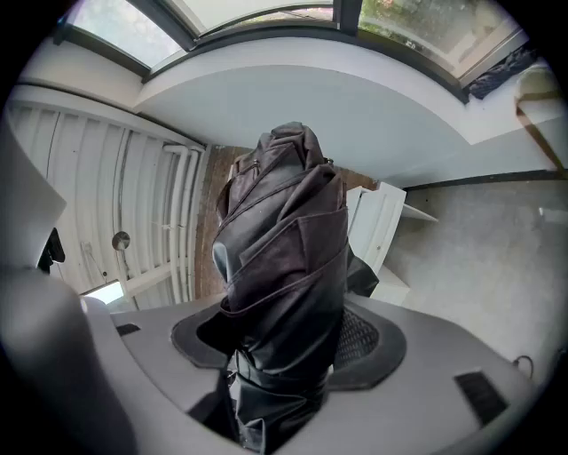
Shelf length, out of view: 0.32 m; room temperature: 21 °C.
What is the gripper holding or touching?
A folded dark umbrella

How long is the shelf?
The shelf is 0.32 m long.

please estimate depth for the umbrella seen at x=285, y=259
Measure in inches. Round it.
3 in

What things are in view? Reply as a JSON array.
["folded umbrella", "gripper", "windows", "white wall", "white slatted panel", "white pipes", "floor"]

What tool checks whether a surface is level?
A spirit level

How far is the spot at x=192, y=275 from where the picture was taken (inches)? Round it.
80 in

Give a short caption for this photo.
A fisheye wrist-camera view of a gripper with a folded dark umbrella in a room with windows.

